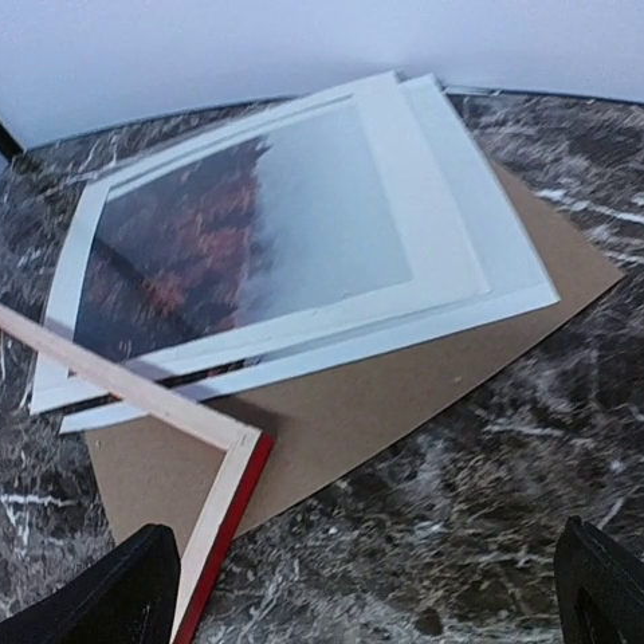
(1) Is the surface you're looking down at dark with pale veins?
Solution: Yes, it is.
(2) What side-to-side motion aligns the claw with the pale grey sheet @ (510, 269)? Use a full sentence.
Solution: Compared with the fingertips, the pale grey sheet @ (510, 269) sits off to the side by 4.0 in right.
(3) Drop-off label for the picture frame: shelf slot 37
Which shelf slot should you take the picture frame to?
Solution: The picture frame should go to shelf slot 37.
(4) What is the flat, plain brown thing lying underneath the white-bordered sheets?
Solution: A backing board
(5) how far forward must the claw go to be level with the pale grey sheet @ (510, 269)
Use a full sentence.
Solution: The approach depth from the fingertips to the pale grey sheet @ (510, 269) is about 9.2 in.
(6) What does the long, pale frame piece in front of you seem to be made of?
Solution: Wood
